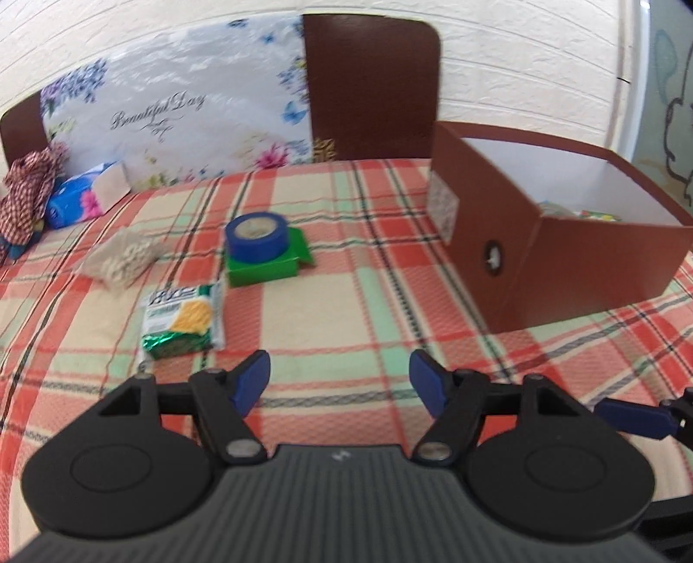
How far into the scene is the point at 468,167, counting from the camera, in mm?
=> 233 millimeters
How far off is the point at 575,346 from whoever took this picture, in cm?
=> 20.5 centimeters
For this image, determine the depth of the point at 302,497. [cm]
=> 4.8 centimeters
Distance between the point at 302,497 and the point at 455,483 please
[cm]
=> 2.9 centimeters
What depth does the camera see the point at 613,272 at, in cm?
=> 19.1 centimeters
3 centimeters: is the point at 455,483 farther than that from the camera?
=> yes
